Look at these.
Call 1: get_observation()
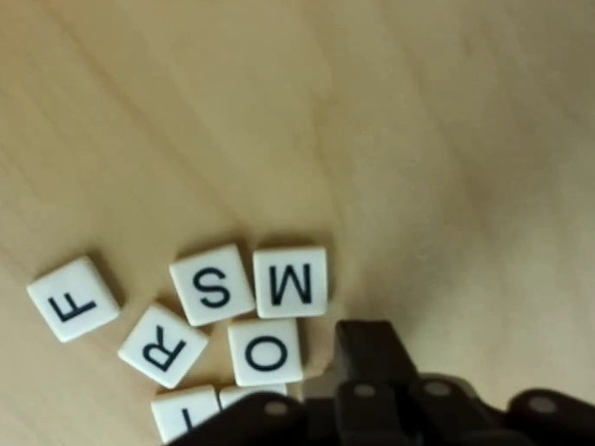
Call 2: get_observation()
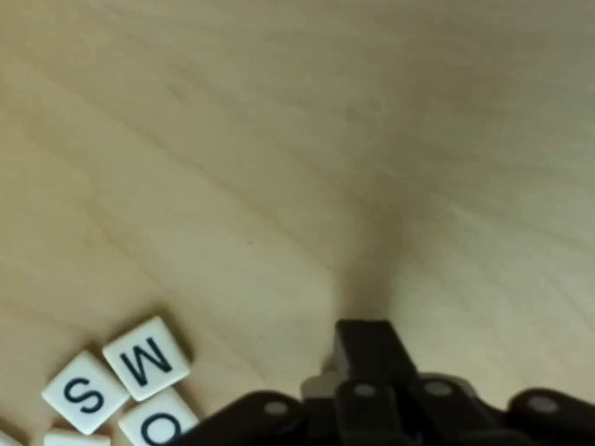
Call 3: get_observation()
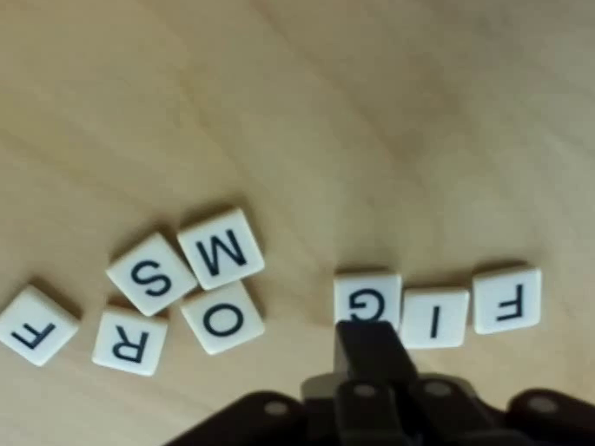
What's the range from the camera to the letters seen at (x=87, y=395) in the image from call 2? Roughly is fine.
18 centimeters
